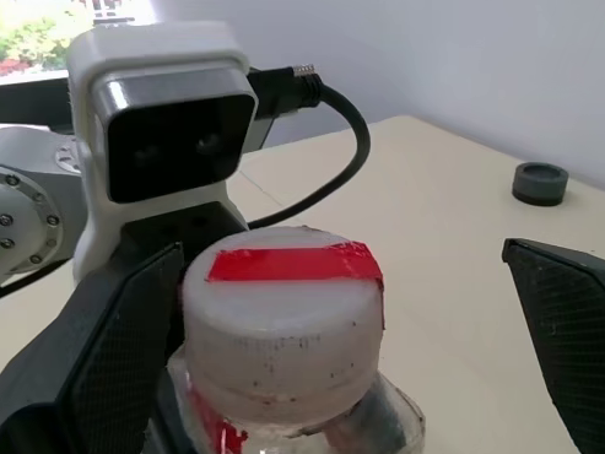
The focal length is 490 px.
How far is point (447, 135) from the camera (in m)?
0.774
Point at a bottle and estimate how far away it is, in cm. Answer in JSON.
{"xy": [284, 285], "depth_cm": 9.2}
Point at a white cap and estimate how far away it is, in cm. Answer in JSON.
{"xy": [281, 352], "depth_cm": 8.3}
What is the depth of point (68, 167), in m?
0.218
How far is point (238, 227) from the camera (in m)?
0.166
